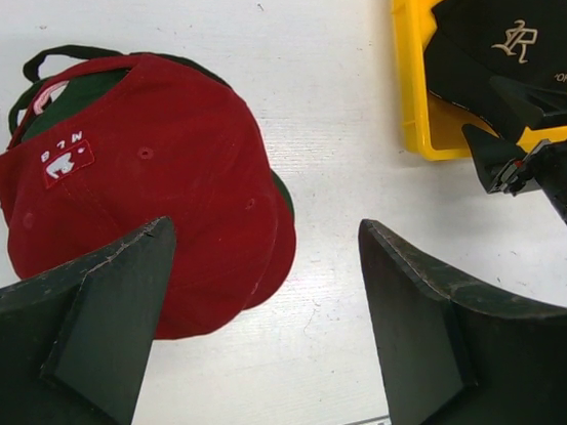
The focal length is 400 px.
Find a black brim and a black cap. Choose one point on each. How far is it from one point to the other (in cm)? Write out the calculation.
Black brim: at (456, 79), depth ~ 50.9 cm
Black cap: at (514, 26), depth ~ 49.2 cm
Difference in the image plane ~ 8.9 cm
Depth difference = 50.9 - 49.2 = 1.7 cm
Distance = sqrt(difference in the image plane**2 + depth difference**2) = sqrt(8.9**2 + 1.7**2) = 9.1 cm
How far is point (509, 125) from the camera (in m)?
0.472
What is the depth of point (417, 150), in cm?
50.7
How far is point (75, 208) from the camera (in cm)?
21.1
